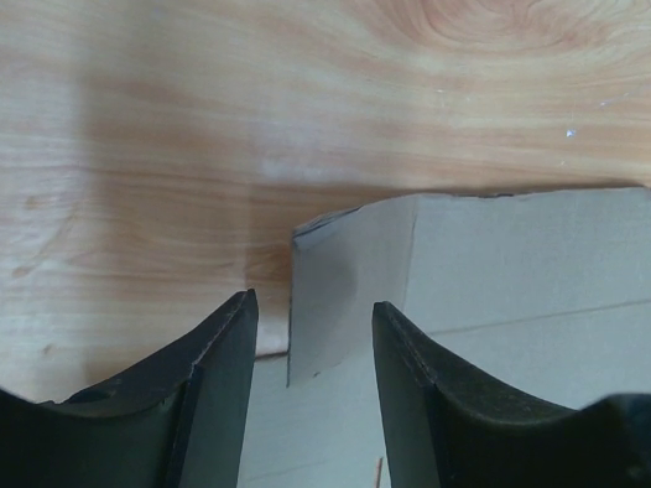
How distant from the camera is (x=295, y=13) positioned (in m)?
0.142

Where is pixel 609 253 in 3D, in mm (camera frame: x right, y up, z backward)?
(132, -4, -226)

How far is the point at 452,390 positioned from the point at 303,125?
0.333ft

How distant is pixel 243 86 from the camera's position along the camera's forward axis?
0.469 ft

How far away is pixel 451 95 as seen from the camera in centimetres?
16.9

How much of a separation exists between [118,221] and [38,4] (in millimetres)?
59

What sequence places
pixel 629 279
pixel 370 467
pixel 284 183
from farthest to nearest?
pixel 629 279 > pixel 370 467 > pixel 284 183

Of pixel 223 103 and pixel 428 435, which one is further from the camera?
pixel 223 103

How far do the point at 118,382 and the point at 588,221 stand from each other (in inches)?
8.05

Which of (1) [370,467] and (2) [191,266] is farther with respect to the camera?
(1) [370,467]

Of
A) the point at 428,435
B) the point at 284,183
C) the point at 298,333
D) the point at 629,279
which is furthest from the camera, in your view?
the point at 629,279

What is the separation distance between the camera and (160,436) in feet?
0.201

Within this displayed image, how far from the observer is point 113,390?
0.074m

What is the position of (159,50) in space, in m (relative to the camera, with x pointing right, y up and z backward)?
(-0.046, 0.054, -0.132)

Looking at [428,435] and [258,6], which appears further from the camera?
[258,6]

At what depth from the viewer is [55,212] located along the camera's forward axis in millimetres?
135

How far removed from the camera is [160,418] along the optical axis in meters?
0.061

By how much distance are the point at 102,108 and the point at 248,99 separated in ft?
0.135

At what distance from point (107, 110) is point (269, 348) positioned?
0.313 ft

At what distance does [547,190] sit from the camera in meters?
0.200

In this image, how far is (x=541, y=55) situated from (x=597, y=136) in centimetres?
4.7

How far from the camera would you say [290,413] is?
0.617ft

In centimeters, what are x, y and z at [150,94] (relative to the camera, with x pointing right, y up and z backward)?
(-4.9, 4.2, -13.5)
